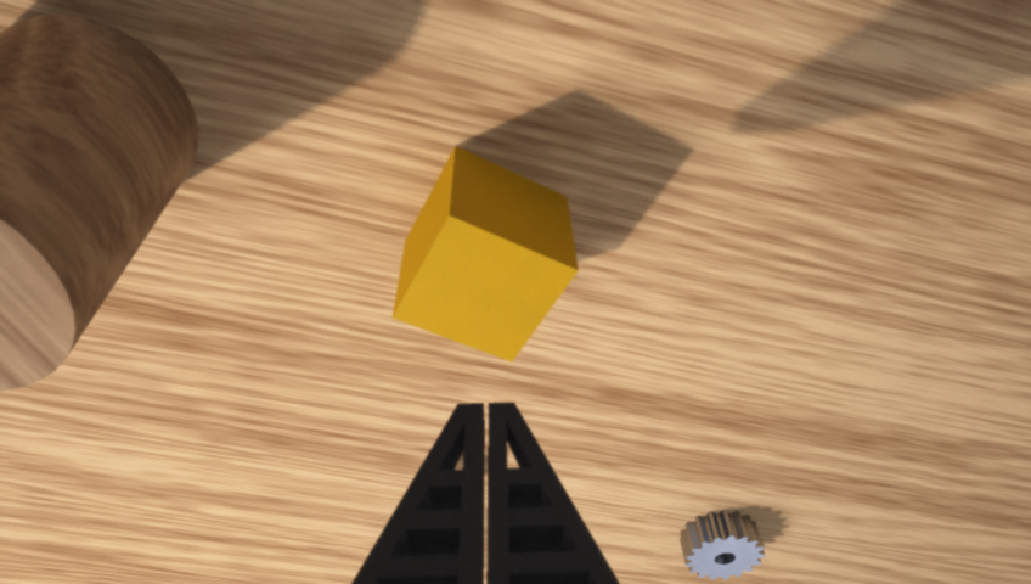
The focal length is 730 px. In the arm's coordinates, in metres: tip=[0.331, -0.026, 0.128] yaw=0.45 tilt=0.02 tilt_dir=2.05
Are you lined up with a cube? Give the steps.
Cube: at (485, 257)
Going straight down, the gripper lands at: (487, 299)
Error right in the image ~ 0.000 m
Error up in the image ~ 0.011 m
Image right, in the arm's axes = (cos(yaw), sin(yaw)) = (cos(0.45), sin(0.45)) = (0.900, 0.435)
Image up, in the arm's axes = (-sin(yaw), cos(yaw)) = (-0.435, 0.900)
Move = error right * image right + error up * image up = 0.000 * (0.900, 0.435) + 0.011 * (-0.435, 0.900) = (-0.005, 0.010) m
Goal = tip + move = (0.331, -0.026) + (-0.005, 0.010) = (0.326, -0.016) m
Distance to move = sqrt((-0.005)**2 + 0.010**2) = 0.011 m
Lined up (within 0.02 m)? 0.011 < 0.02, so yes
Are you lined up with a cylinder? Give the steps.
Cylinder: at (78, 177)
Going straight down, the gripper lands at: (487, 299)
Error right in the image ~ -0.064 m
Error up in the image ~ 0.039 m
Image right, in the arm's axes = (cos(yaw), sin(yaw)) = (cos(0.45), sin(0.45)) = (0.900, 0.435)
Image up, in the arm's axes = (-sin(yaw), cos(yaw)) = (-0.435, 0.900)
Move = error right * image right + error up * image up = -0.064 * (0.900, 0.435) + 0.039 * (-0.435, 0.900) = (-0.075, 0.007) m
Goal = tip + move = (0.331, -0.026) + (-0.075, 0.007) = (0.256, -0.019) m
Distance to move = sqrt((-0.075)**2 + 0.007**2) = 0.075 m
Lined up (within 0.02 m)? 0.075 >= 0.02, so no
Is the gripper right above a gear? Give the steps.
Gear: at (721, 545)
Going straight down, the gripper lands at: (487, 299)
Error right in the image ~ 0.075 m
Error up in the image ~ -0.124 m
Image right, in the arm's axes = (cos(yaw), sin(yaw)) = (cos(0.45), sin(0.45)) = (0.900, 0.435)
Image up, in the arm's axes = (-sin(yaw), cos(yaw)) = (-0.435, 0.900)
Move = error right * image right + error up * image up = 0.075 * (0.900, 0.435) + (-0.124) * (-0.435, 0.900) = (0.121, -0.079) m
Goal = tip + move = (0.331, -0.026) + (0.121, -0.079) = (0.452, -0.105) m
Distance to move = sqrt(0.121**2 + (-0.079)**2) = 0.145 m
Lined up (within 0.02 m)? 0.145 >= 0.02, so no
